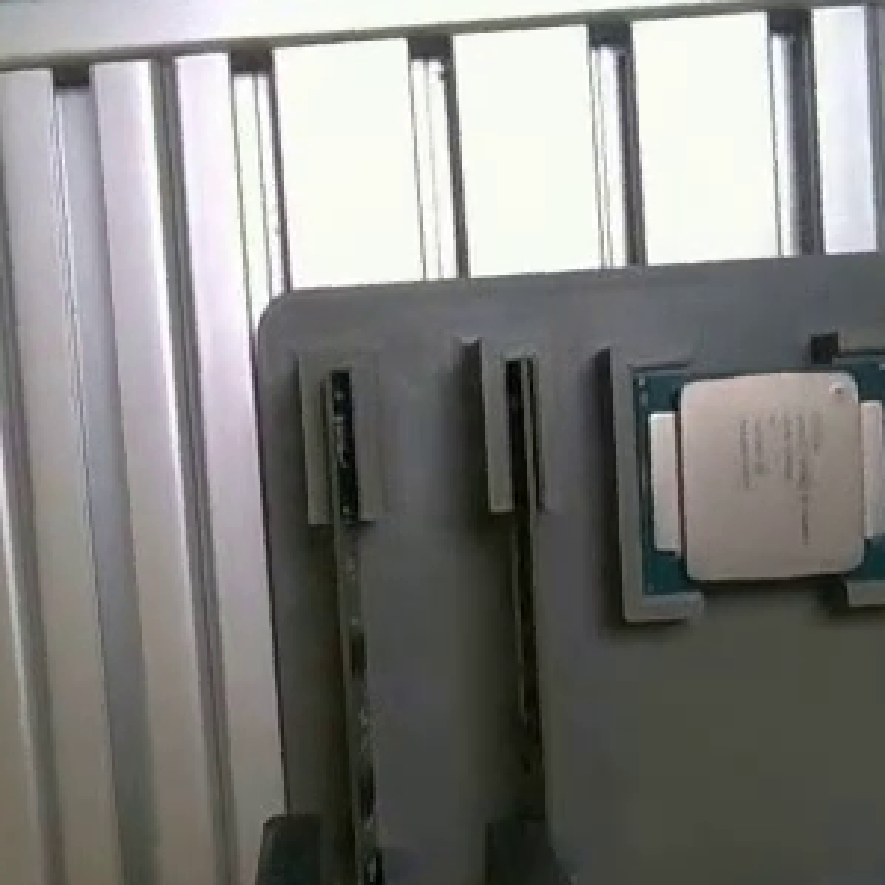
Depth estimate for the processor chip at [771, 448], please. 23.9 cm
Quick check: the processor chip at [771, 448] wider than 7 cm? no
